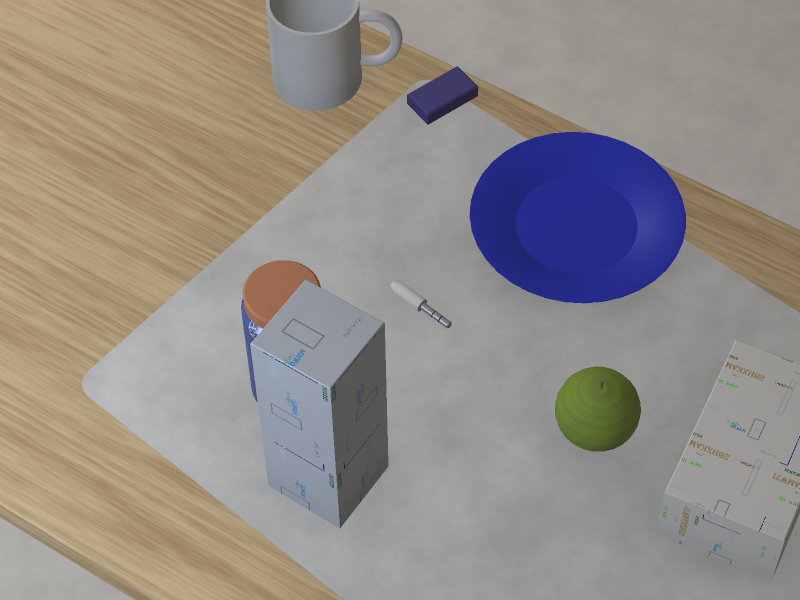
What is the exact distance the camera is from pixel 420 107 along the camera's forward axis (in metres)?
1.695

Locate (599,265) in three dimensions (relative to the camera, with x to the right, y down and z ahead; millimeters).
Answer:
(166, -29, 1608)

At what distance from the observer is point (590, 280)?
62.74 inches

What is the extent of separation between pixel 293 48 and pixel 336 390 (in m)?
0.434

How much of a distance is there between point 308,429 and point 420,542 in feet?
0.495

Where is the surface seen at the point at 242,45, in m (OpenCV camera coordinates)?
(-0.143, -0.231, 1.760)

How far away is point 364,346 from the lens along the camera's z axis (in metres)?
1.330

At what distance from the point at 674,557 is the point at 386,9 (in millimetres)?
1486

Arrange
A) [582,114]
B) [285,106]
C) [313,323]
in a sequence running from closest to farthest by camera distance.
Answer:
[313,323], [285,106], [582,114]

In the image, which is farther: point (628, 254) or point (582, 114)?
point (582, 114)

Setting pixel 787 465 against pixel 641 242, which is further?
pixel 641 242

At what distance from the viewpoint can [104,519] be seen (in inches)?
58.27

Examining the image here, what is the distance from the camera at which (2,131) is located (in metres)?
1.703

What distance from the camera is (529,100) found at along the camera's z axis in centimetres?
269.0

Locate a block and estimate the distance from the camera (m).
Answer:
[442,95], 1.702 m

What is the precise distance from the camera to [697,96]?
2.692 metres

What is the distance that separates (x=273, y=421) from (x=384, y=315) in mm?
214

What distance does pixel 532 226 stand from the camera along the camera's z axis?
5.355ft

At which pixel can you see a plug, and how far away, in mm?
[417, 302], 1580 mm
